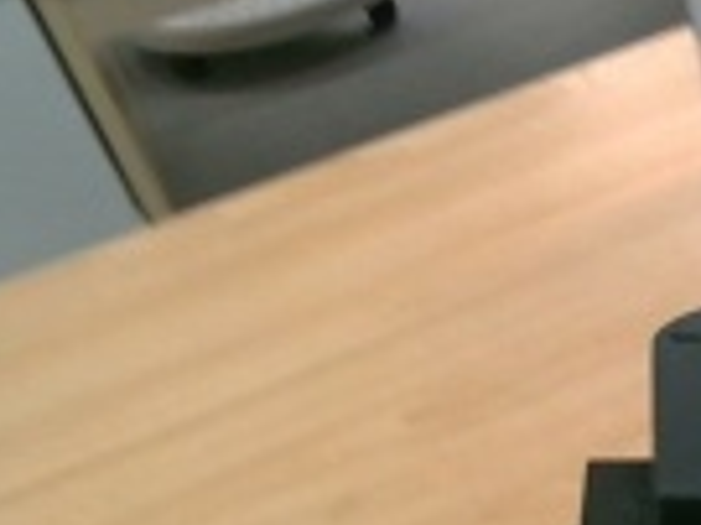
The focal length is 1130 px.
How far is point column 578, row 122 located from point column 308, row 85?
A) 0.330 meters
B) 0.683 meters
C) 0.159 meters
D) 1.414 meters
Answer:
D) 1.414 meters
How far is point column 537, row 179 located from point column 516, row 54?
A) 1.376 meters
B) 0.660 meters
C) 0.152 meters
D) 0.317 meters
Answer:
A) 1.376 meters
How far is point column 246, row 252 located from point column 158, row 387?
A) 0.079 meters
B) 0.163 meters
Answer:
A) 0.079 meters
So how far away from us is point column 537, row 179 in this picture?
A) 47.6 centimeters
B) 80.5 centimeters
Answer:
A) 47.6 centimeters
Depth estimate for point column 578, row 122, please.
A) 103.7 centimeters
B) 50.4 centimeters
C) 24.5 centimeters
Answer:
B) 50.4 centimeters
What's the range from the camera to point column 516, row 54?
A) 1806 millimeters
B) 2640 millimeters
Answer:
A) 1806 millimeters
